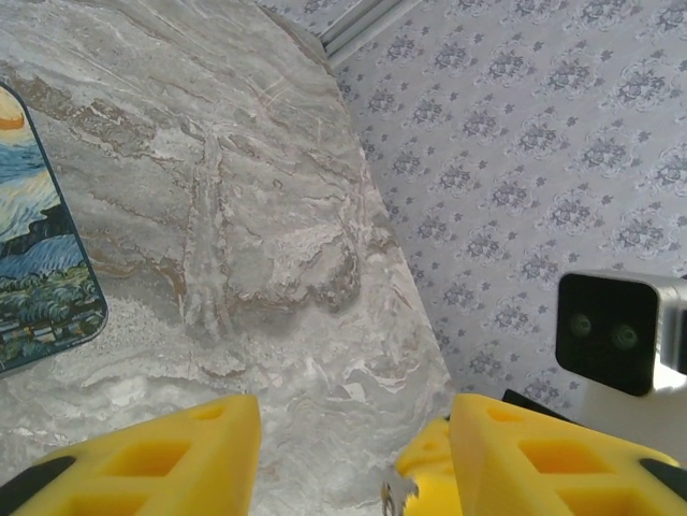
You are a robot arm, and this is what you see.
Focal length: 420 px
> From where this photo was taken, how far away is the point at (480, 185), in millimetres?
Around 643 millimetres
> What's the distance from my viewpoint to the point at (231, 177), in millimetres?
Around 403 millimetres
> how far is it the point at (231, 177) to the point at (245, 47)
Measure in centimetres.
Around 20.0 centimetres
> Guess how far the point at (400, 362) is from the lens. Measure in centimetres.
Around 52.7 centimetres
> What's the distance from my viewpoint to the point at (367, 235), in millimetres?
Around 572 millimetres
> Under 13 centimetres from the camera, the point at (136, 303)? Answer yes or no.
No
